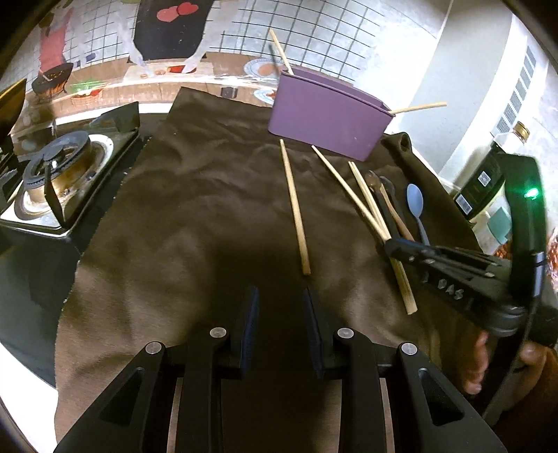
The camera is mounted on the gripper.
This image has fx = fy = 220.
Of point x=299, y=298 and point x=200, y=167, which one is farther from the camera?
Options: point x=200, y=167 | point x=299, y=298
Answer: point x=200, y=167
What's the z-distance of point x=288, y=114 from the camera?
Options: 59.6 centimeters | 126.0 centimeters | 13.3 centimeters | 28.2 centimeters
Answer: 28.2 centimeters
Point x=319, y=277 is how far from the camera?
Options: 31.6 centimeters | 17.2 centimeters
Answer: 17.2 centimeters
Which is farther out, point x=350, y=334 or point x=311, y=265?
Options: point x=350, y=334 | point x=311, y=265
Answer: point x=311, y=265
